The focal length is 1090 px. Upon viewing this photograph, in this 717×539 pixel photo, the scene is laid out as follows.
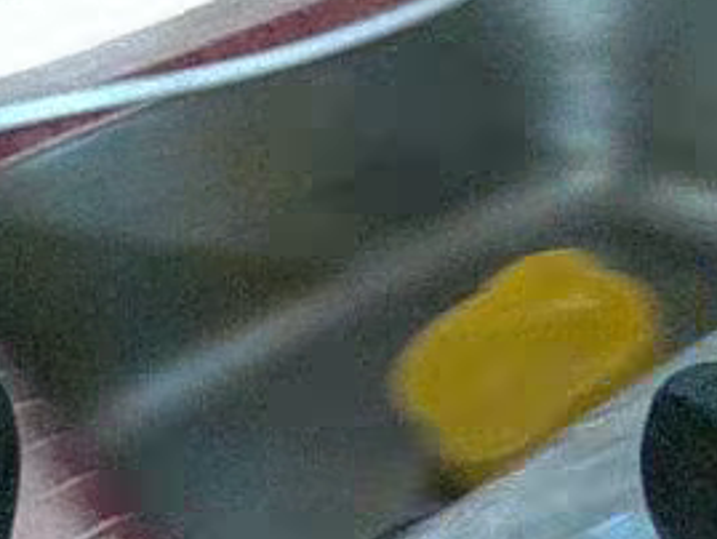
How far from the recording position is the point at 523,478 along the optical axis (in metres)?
0.19

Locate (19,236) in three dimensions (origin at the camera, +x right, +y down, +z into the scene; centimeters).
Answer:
(-14.1, -1.3, 44.6)

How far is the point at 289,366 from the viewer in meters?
0.52

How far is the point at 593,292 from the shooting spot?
1.535 ft

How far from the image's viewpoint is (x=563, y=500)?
183mm

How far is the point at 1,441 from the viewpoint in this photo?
9.2 centimetres

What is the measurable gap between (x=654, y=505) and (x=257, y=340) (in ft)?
1.41

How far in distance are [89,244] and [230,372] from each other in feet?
0.31

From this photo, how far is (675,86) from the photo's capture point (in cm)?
58.5

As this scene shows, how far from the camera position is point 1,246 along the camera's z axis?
438 mm

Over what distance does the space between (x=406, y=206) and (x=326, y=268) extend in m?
0.06

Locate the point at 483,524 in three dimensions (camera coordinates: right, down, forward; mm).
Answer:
(21, 43, 181)

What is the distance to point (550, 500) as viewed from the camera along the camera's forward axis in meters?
0.18

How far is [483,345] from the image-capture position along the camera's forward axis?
1.498 ft

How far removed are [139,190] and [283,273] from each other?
8.9 centimetres

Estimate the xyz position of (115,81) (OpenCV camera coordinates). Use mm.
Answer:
(-105, -80, 470)
